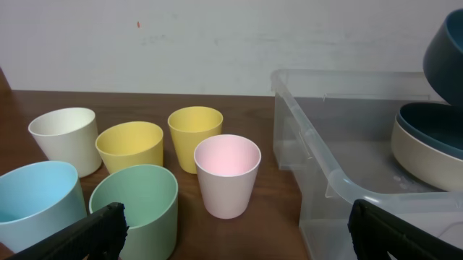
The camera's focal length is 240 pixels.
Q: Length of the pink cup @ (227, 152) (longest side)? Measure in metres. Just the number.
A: 0.099
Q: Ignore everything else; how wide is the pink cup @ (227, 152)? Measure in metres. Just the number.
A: 0.066
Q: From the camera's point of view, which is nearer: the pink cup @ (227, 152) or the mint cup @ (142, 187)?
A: mint cup
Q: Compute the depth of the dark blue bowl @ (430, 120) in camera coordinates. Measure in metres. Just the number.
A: 0.368
